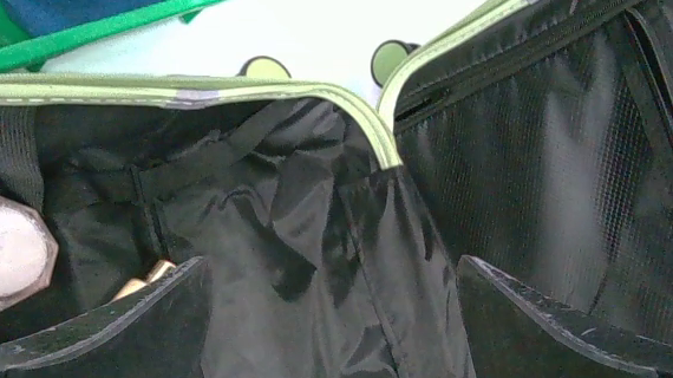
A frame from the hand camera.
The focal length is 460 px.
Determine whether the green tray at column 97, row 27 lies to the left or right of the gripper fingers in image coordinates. Left
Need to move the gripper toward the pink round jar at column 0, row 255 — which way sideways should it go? Left
